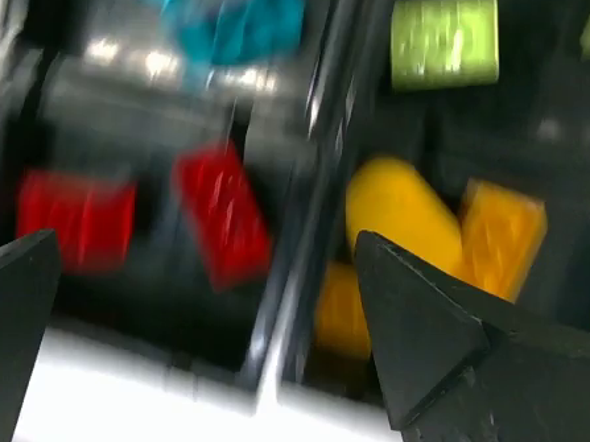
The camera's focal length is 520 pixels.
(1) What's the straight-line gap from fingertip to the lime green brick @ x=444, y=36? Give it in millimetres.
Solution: 168 millimetres.
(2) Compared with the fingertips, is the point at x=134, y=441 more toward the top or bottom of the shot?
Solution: Bottom.
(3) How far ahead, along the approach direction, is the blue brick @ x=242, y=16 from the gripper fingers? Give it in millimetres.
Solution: 129 millimetres.
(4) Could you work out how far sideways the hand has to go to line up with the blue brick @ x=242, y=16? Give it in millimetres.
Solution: Right 13 millimetres.
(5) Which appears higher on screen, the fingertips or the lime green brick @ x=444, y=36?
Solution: The lime green brick @ x=444, y=36.
